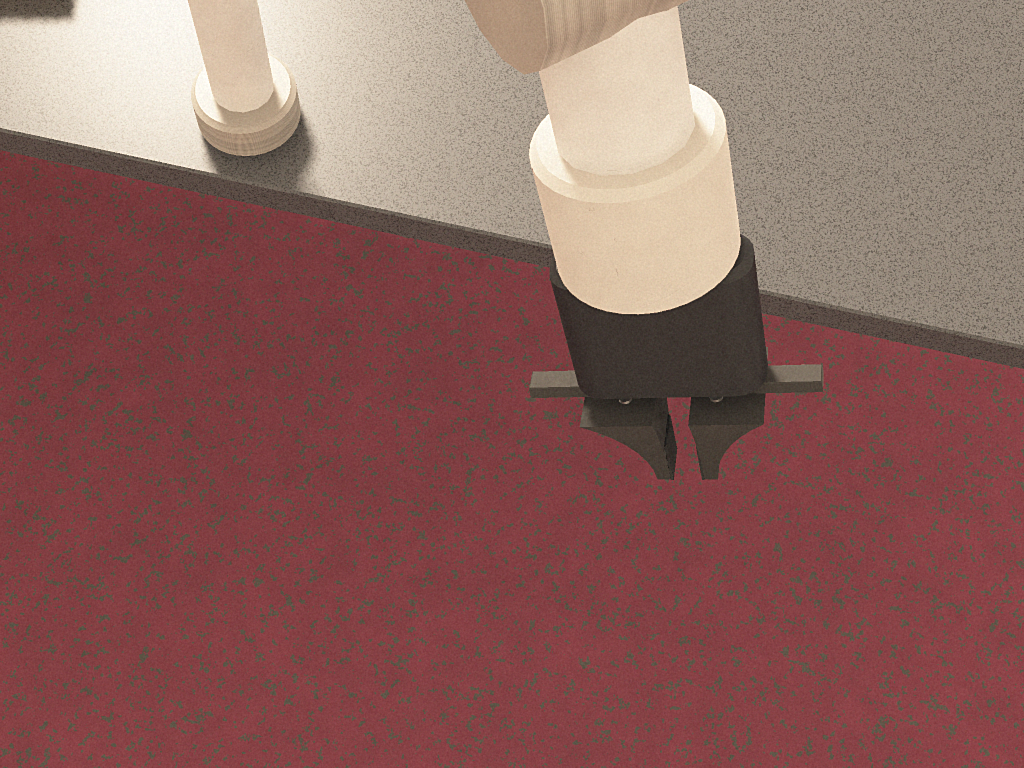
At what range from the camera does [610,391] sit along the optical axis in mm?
531

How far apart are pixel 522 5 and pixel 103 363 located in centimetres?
157.6

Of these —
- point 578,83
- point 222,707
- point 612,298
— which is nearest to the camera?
point 578,83

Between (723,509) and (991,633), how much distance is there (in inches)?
13.87

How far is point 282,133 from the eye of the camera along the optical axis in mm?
1043

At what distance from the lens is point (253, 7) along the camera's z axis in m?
0.951

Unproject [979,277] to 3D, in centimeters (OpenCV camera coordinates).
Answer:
(33.3, -7.6, 102.0)

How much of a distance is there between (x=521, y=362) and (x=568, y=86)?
1.462 meters

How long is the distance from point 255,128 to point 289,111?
29 mm

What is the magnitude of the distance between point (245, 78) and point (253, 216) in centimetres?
99.3

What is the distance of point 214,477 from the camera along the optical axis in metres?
1.801

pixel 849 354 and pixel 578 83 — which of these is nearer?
pixel 578 83

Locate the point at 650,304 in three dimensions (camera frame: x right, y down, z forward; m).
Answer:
(0.045, -0.026, 0.468)

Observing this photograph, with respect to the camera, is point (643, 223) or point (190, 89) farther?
point (190, 89)

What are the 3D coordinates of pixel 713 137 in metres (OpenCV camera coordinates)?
(0.063, -0.076, 0.444)

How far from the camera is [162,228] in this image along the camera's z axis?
1.961m

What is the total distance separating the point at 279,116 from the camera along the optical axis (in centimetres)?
102.9

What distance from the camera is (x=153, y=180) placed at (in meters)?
1.070

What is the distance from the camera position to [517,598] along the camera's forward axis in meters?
1.740

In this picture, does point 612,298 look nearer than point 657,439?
Yes

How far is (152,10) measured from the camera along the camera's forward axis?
43.71 inches

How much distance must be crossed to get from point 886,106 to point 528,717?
88.3 centimetres

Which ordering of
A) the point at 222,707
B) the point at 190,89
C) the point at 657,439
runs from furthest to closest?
the point at 222,707 > the point at 190,89 > the point at 657,439
